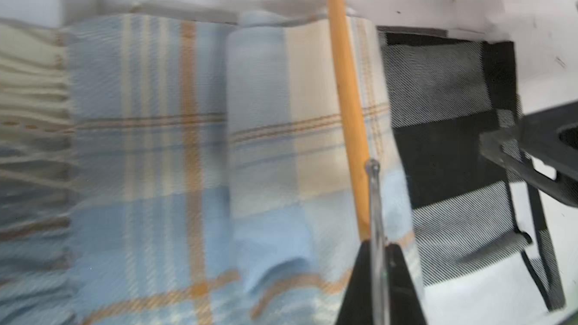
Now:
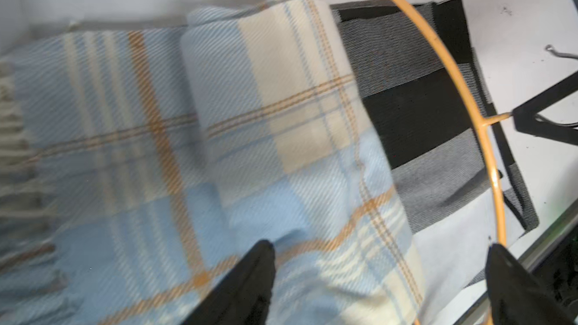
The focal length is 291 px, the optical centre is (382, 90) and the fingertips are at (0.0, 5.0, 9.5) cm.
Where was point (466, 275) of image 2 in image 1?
out of view
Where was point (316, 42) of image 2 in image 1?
[357, 64]
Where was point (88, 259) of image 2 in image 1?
[97, 242]
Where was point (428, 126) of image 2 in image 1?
[459, 170]
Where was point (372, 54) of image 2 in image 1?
[412, 83]
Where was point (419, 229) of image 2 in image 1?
[432, 283]
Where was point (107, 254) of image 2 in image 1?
[115, 240]
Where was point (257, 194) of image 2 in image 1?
[268, 213]
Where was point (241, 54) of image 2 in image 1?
[281, 64]
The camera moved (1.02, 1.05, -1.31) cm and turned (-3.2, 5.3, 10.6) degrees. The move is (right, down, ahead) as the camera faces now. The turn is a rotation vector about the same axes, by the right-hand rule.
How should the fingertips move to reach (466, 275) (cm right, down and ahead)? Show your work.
In image 1: out of view, so can't triangulate
Depth ≈ 30.2 cm
Right of the camera ≈ 8.7 cm
Down from the camera ≈ 18.0 cm
Offset = (right, down, depth) − fingertips = (8.7, 18.0, 30.2) − (0.0, 5.0, 9.5) = (8.7, 13.0, 20.7) cm
Would the fingertips close on that exact spot? no
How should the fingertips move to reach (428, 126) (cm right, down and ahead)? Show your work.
In image 1: (459, 170)
Lens distortion: small, but non-square pixels can throw off triangulation
Depth ≈ 32.0 cm
Right of the camera ≈ 5.1 cm
Down from the camera ≈ 3.7 cm
Offset = (right, down, depth) − fingertips = (5.1, 3.7, 32.0) − (0.0, 5.0, 9.5) = (5.1, -1.3, 22.5) cm
Would the fingertips close on that exact spot? no
